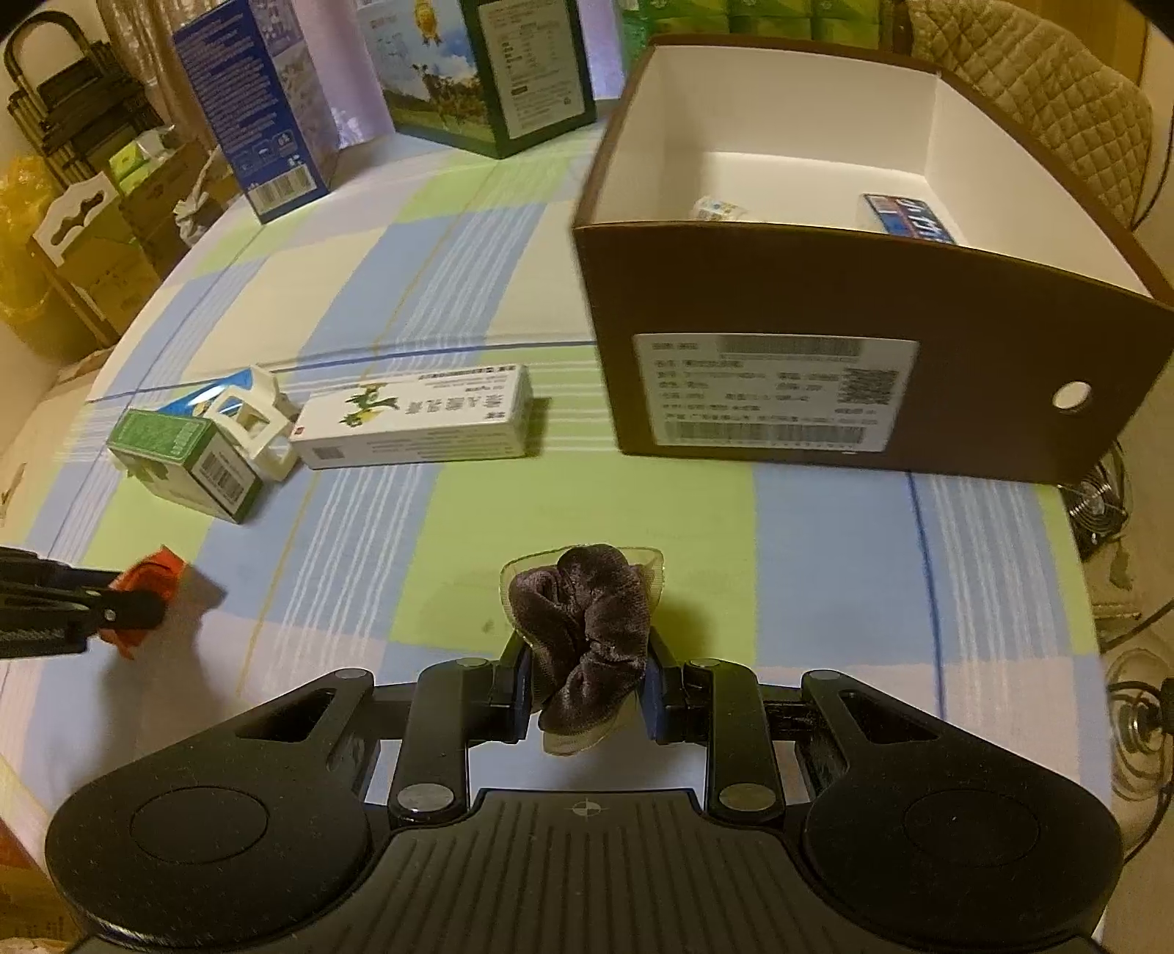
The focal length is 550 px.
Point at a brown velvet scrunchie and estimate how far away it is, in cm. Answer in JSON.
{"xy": [591, 624], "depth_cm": 12.2}
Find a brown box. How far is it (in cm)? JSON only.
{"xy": [843, 352], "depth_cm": 17.3}
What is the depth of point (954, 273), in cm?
13.3
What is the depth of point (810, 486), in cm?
22.8
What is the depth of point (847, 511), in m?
0.218
